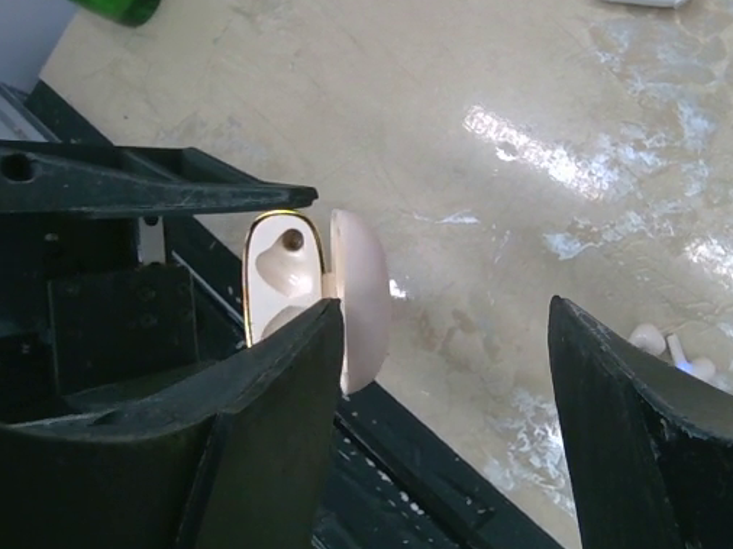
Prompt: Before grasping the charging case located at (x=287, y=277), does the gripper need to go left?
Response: yes

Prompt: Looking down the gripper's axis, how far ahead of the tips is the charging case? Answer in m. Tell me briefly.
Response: About 0.017 metres, forward only.

